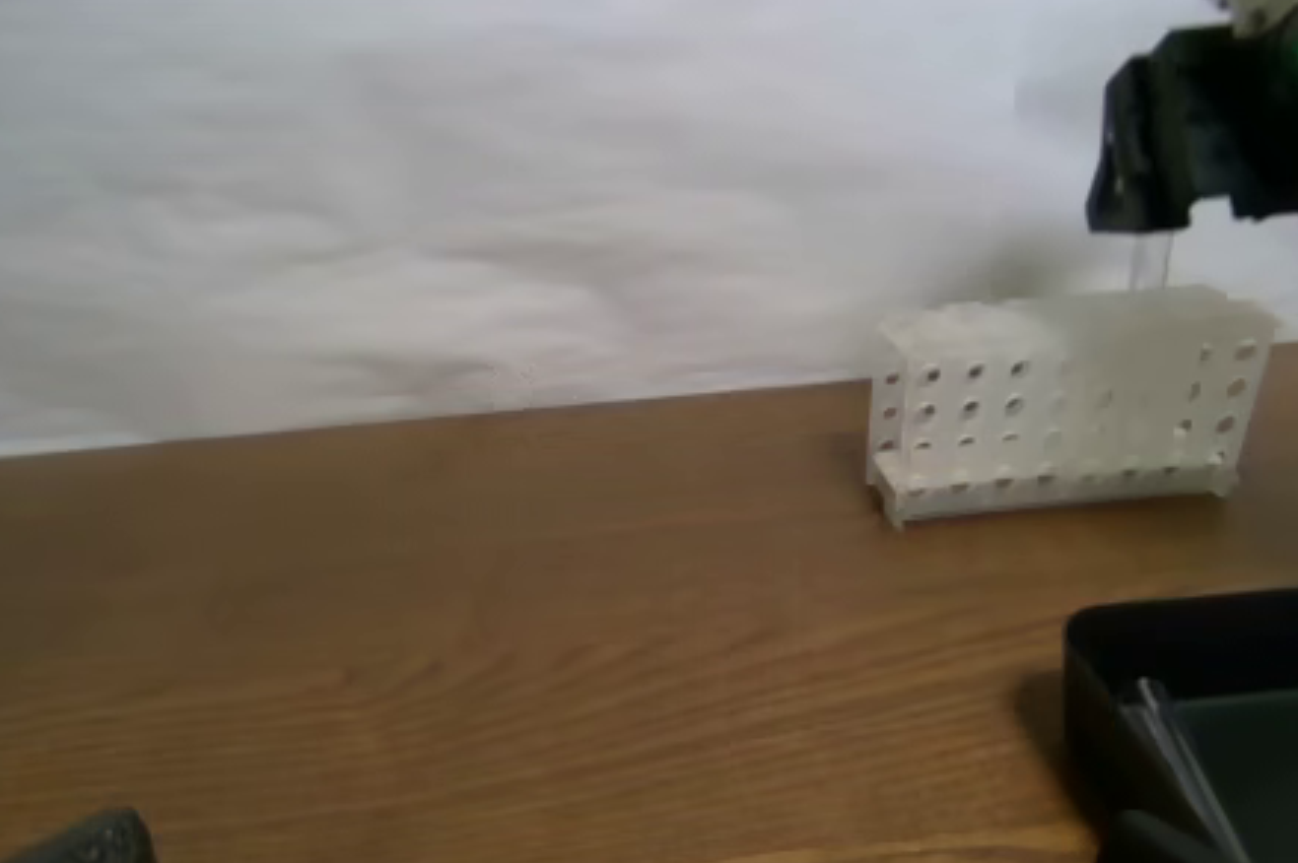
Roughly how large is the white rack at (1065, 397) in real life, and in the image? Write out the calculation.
True size ≈ 18.7 cm
Edges: (871, 420), (1259, 381)
Size in pixels = sqrt((1259 - 871)^2 + (420 - 381)^2) = 390 px
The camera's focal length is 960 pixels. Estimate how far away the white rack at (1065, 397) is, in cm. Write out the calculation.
Depth = focal length * true size / size in pixels = 960 * 18.7 / 390 = 46.0 cm
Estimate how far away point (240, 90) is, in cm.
53.2
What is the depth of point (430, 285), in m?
0.595
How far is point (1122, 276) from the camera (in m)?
0.628
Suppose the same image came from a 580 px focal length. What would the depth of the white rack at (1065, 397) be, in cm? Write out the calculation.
Depth = focal length * true size / size in pixels = 580 * 18.7 / 390 = 27.8 cm
